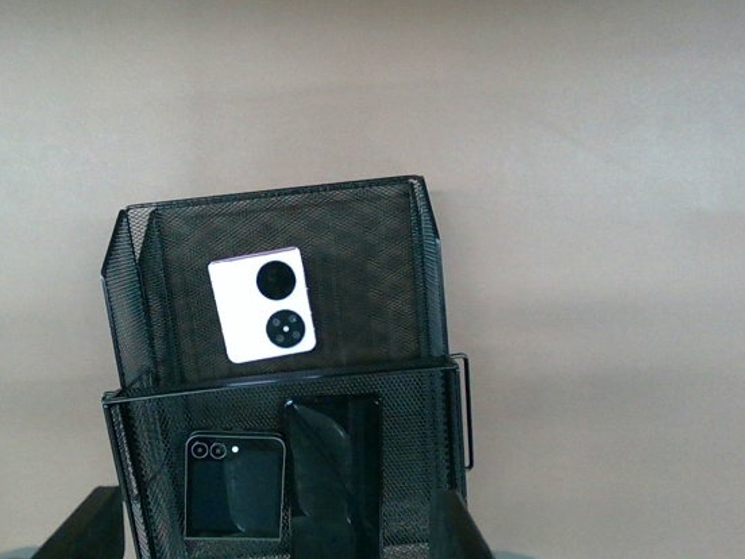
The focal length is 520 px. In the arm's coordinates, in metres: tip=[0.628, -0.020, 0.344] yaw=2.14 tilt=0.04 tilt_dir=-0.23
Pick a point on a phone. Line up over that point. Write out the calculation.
Phone: pixel (234, 469)
Where the gripper would land: (309, 340)
Error right in the image ≈ -0.053 m
Error up in the image ≈ -0.083 m
Image right, in the arm's axes = (cos(yaw), sin(yaw)) = (cos(2.14), sin(2.14)) = (-0.539, 0.842)
Image up, in the arm's axes = (-sin(yaw), cos(yaw)) = (-0.842, -0.539)
Move = error right · image right + error up · image up = -0.053 · (-0.539, 0.842) + (-0.083) · (-0.842, -0.539) = (0.098, 0.000) m
New position = tip + move = (0.628, -0.020) + (0.098, 0.000) = (0.726, -0.020) m
Length of the move = √(0.098² + 0.000²) = 0.098 m
Lined up to begin with (within 0.02 m)? 0.098 ≥ 0.02, so no
